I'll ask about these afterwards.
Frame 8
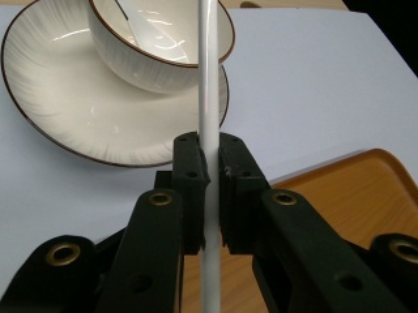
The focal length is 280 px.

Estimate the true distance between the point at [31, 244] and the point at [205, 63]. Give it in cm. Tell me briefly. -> approx 16.0 centimeters
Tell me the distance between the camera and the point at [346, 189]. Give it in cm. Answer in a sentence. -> It's 31.0 centimeters away.
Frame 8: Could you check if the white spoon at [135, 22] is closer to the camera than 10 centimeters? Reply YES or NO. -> NO
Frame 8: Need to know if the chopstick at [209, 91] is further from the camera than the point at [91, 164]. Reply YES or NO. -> NO
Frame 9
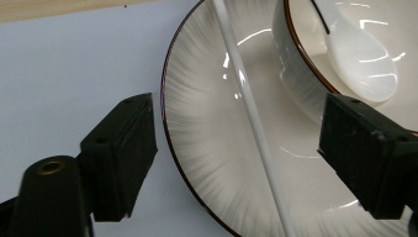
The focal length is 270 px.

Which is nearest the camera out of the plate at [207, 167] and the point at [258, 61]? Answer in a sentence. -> That would be the plate at [207, 167].
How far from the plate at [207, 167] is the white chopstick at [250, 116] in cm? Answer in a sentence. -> They're about 4.2 centimeters apart.
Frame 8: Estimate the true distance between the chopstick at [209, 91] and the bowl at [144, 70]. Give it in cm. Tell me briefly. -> Roughly 11.5 centimeters in a straight line.
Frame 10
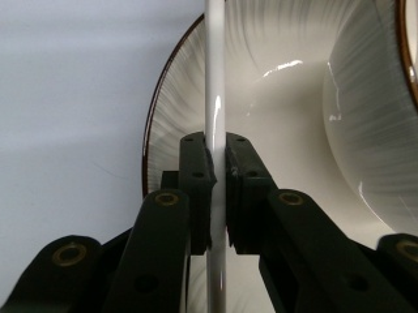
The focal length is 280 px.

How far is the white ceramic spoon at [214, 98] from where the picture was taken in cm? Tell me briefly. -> 10.0 centimeters, roughly.
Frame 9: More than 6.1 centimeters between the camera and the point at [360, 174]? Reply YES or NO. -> YES
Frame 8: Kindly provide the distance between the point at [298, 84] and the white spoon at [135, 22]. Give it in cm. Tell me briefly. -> Straight line: 21.6 centimeters.
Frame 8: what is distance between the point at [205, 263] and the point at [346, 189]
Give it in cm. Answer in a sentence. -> I get 26.0 centimeters.
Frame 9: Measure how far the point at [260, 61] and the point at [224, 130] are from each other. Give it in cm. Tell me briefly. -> approx 5.5 centimeters
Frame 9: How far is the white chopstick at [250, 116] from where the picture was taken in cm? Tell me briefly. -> Close to 16.6 centimeters.
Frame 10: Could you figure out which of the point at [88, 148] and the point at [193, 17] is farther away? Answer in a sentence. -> The point at [193, 17] is the farther one.
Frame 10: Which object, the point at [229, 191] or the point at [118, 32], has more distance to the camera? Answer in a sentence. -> The more distant is the point at [118, 32].
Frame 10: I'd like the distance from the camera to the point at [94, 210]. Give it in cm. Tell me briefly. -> 11.4 centimeters from the camera.
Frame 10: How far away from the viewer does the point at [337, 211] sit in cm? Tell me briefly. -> Roughly 13.0 centimeters from the viewpoint.
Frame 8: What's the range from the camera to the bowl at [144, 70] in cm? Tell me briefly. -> Looks like 19.6 centimeters.
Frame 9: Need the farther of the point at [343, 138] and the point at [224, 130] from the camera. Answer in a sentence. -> The point at [224, 130] is more distant.
